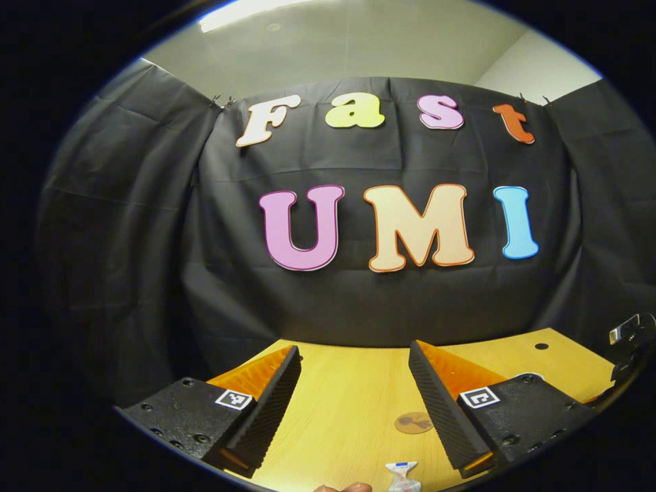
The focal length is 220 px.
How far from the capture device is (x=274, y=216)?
729 millimetres

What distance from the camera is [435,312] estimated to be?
2.030ft

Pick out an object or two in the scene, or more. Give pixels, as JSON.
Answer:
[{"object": "coaster", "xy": [414, 421]}]

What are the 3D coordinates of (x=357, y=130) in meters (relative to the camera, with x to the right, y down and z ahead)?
(0.088, -0.464, 0.667)

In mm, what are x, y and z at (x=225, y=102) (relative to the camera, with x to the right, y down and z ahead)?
(-594, -870, 846)

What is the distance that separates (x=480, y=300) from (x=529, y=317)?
0.291 meters

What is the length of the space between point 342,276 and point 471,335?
52.9 centimetres

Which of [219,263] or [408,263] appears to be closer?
[408,263]

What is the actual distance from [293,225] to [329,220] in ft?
0.412

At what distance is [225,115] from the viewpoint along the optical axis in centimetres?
80.3

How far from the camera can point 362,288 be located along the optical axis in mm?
675

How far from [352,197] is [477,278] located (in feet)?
1.672

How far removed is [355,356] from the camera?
611 millimetres

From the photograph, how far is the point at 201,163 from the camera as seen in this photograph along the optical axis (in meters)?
0.803

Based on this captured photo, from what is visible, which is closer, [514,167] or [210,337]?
[514,167]

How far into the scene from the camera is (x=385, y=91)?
0.650 meters

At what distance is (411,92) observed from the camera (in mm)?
628
